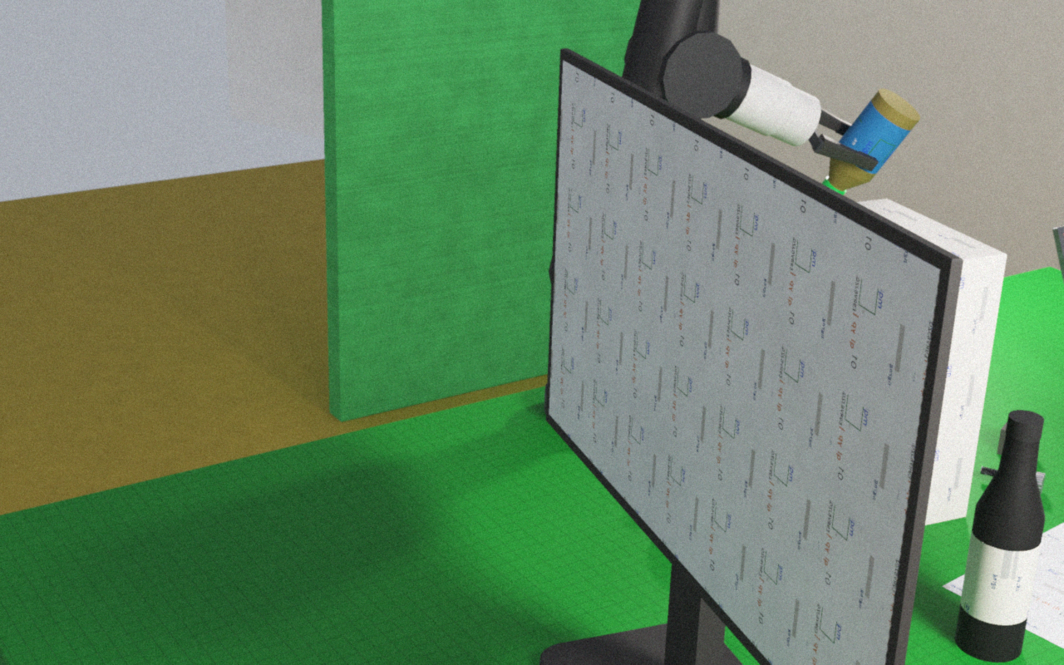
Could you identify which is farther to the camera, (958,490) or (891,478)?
(958,490)

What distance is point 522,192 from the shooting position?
3.989 metres

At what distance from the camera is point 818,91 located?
5.103m

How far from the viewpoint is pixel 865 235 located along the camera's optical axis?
0.927 m

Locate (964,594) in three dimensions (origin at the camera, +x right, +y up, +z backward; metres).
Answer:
(0.393, -0.238, -1.381)

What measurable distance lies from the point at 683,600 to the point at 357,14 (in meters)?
2.548

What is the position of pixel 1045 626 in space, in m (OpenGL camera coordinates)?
(0.484, -0.277, -1.435)

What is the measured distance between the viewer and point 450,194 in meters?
3.867

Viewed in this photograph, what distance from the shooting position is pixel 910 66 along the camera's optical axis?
4.889 meters

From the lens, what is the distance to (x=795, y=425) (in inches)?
40.64

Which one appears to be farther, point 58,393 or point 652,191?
point 58,393

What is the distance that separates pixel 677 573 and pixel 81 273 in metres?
3.958

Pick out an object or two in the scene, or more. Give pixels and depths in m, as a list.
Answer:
- bottle [873,138]: 1.805 m

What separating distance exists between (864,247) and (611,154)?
38.8 centimetres

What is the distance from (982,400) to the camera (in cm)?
157.9

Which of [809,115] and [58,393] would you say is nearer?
[809,115]

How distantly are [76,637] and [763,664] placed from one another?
2.076 ft

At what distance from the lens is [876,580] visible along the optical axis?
37.66 inches
